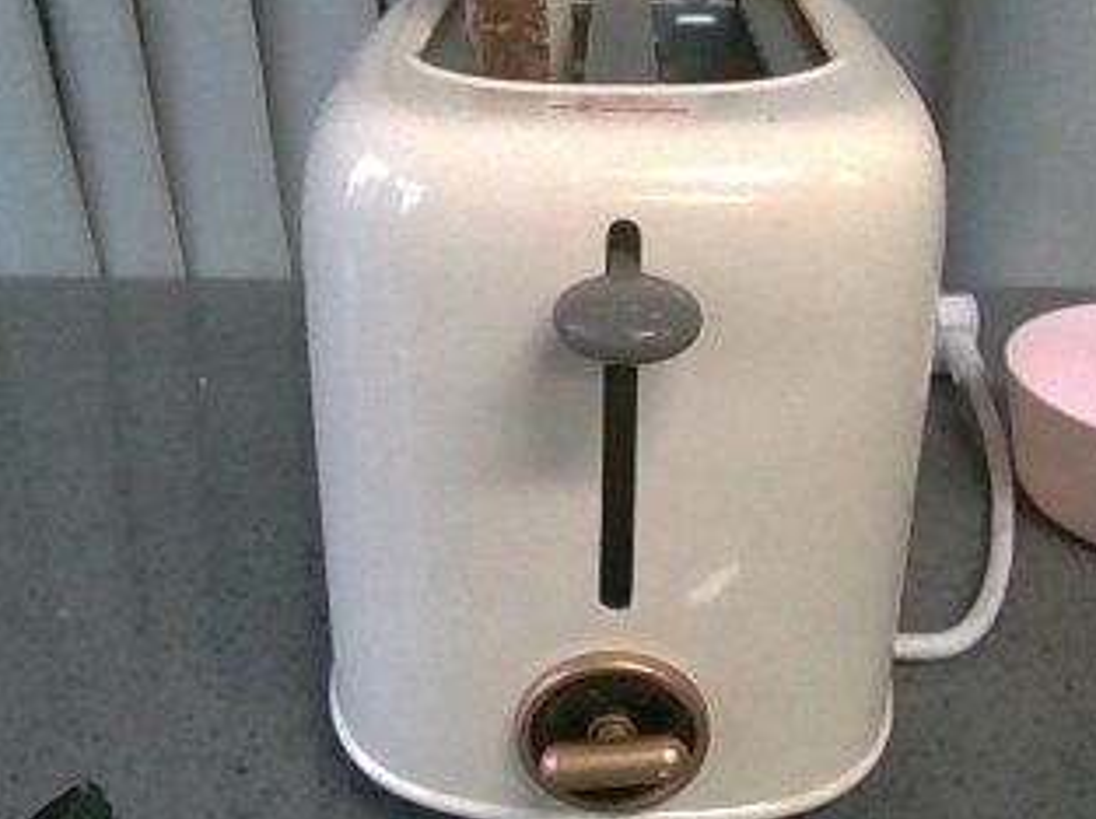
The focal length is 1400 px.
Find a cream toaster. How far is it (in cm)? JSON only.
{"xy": [621, 299], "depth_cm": 22.7}
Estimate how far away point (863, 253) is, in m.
0.252
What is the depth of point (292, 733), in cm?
35.6
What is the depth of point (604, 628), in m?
0.279
